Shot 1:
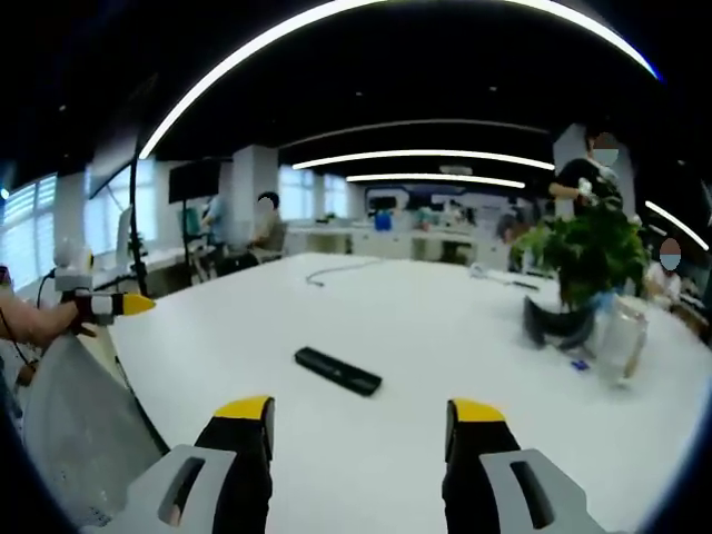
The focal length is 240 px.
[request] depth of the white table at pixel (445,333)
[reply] 0.46 m
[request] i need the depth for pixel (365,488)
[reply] 0.16 m
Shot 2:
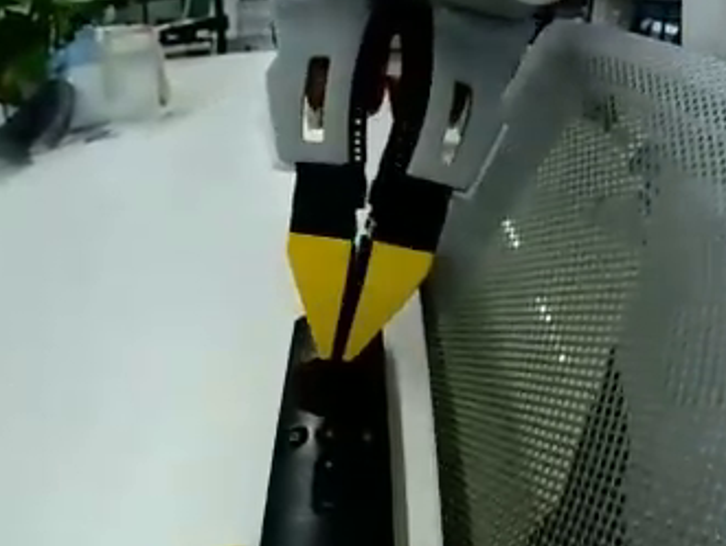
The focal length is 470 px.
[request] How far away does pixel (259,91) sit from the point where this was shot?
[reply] 0.74 m
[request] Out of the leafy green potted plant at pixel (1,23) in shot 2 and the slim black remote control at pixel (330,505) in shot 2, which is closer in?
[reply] the slim black remote control
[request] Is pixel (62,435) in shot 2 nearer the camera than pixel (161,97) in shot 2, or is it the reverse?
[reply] pixel (62,435) in shot 2
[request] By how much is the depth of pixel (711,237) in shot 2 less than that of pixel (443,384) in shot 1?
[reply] 0.19 m
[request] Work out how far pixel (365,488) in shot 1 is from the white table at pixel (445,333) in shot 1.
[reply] 0.35 m
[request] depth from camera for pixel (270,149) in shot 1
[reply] 3.57 m
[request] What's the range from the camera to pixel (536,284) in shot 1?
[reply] 0.79 m
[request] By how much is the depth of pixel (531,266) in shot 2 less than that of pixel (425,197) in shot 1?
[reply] 4.60 m
